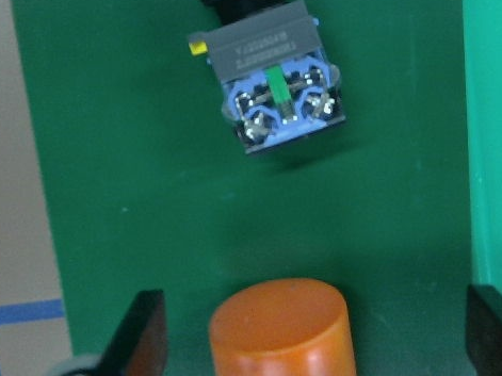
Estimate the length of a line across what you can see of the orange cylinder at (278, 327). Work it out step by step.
Physical size ≈ 4.5 cm
Opposite edges: (209, 327), (350, 327)
Apparent size = 350 − 209 = 141 px
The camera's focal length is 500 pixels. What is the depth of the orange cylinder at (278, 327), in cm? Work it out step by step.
Depth = focal length × physical size / apparent size = 500 × 4.5 / 141 = 16.0 cm
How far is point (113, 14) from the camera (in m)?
0.161
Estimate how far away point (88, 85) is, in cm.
16.3
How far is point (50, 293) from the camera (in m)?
0.246
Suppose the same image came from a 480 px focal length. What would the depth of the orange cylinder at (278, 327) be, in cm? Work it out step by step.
Depth = focal length × physical size / apparent size = 480 × 4.5 / 141 = 15.3 cm
